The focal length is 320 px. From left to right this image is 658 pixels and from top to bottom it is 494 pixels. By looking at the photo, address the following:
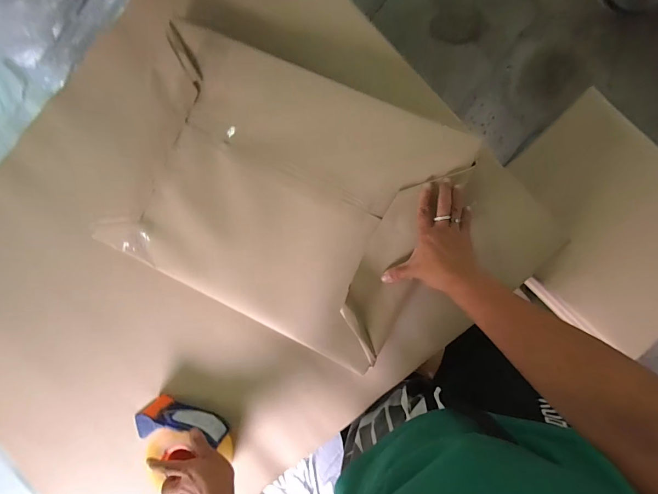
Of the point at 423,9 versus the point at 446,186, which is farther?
the point at 423,9

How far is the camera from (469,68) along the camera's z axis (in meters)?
1.273

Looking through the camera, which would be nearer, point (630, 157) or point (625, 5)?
point (630, 157)

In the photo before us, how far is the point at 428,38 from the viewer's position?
1273 mm

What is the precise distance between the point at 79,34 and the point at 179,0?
189mm

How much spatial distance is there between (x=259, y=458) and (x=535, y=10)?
1605 mm

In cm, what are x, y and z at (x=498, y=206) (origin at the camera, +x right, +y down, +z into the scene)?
(26.1, -6.3, 49.5)

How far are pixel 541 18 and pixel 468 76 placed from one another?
282mm

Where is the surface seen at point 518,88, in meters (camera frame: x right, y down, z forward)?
(0.724, -0.607, 1.231)

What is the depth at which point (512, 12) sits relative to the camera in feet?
3.906

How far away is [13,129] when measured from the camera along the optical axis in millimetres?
617

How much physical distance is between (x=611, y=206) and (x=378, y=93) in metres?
0.687

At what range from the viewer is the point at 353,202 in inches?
18.61

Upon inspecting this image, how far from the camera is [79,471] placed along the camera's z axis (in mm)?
781

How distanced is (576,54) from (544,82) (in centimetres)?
12.3

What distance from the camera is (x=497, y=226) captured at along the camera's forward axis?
19.40 inches

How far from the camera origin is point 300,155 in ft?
1.582

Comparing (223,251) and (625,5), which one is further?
(625,5)

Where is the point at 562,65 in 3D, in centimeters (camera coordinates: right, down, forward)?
(85.0, -66.1, 117.1)

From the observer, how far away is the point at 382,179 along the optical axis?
0.461m

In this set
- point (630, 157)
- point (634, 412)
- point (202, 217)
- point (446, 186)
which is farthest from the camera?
point (630, 157)

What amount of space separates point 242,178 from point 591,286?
906mm

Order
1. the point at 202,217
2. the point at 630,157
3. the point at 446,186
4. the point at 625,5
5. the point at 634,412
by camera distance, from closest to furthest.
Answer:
the point at 634,412 → the point at 446,186 → the point at 202,217 → the point at 630,157 → the point at 625,5
